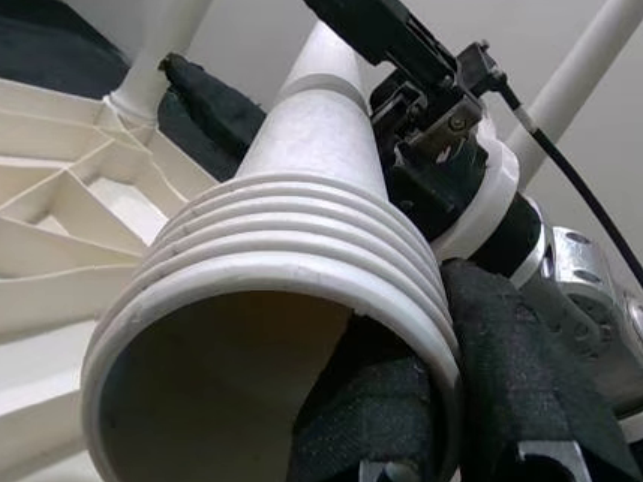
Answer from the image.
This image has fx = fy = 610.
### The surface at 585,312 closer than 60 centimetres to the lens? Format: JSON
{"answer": true}

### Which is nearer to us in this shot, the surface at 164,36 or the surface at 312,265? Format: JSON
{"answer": "surface at 312,265"}

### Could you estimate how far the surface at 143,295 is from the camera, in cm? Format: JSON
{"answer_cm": 7.2}

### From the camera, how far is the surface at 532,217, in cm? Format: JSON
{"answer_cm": 24.3}

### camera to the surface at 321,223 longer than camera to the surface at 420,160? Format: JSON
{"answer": false}

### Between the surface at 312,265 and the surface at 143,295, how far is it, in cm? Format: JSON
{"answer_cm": 2.0}

